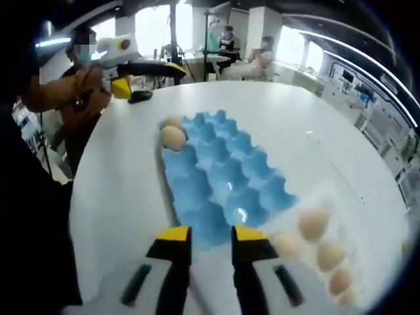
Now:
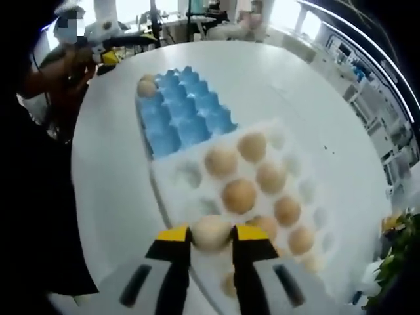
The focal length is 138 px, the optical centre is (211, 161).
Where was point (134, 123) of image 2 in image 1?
[154, 183]
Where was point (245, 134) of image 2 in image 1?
[304, 209]
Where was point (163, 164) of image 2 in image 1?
[207, 260]
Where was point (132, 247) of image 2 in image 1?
out of view
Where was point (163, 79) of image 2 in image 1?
[191, 124]
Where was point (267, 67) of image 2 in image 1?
[296, 111]
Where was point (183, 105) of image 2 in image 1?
[224, 167]
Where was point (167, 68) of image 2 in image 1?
[194, 110]
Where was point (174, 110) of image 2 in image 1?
[212, 175]
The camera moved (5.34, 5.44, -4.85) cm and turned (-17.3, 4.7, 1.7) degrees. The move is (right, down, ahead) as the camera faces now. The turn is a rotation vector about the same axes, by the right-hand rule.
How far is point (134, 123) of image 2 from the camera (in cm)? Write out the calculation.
Match in image 1: (154, 183)
Lens distortion: too large to triangulate
Depth by eye ~ 24.0 cm
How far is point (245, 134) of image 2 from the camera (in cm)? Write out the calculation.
Match in image 1: (304, 209)
Lens distortion: too large to triangulate
Depth by eye ~ 20.5 cm
